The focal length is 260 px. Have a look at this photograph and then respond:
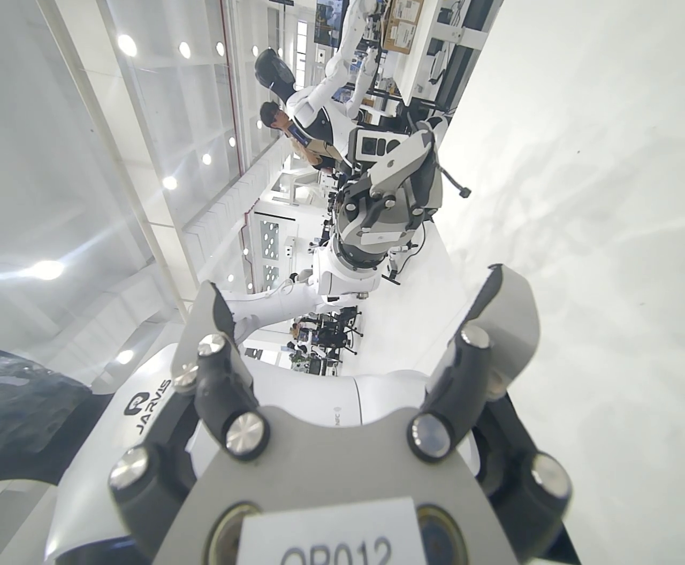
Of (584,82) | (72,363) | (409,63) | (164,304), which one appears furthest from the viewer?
(164,304)

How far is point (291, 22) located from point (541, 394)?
6998mm

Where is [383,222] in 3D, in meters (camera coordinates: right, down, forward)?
(0.033, -0.041, 0.214)

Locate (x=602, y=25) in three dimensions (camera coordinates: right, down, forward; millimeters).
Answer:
(227, -218, 212)

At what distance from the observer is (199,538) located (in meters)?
0.04

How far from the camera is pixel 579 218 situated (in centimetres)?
20.6

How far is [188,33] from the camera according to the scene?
12.057ft

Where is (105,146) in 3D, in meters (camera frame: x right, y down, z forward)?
(-3.009, -1.529, 2.948)

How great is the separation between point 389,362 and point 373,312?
115.7 centimetres

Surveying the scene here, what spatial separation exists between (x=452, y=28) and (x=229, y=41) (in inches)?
200.35

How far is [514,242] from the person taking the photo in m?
0.27

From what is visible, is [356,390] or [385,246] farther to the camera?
[356,390]

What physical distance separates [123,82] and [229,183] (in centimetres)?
263.2

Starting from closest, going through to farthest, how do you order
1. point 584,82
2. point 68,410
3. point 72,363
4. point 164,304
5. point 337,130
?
1. point 584,82
2. point 68,410
3. point 337,130
4. point 72,363
5. point 164,304

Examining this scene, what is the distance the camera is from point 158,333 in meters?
4.28

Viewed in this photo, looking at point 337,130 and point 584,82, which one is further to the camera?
point 337,130

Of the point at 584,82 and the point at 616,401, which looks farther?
the point at 584,82

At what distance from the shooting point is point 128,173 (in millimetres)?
3252

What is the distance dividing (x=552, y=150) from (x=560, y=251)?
110mm

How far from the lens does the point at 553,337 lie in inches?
8.18

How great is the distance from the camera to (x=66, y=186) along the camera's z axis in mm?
2818

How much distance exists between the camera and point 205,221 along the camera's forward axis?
175.60 inches

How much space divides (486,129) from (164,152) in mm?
4801
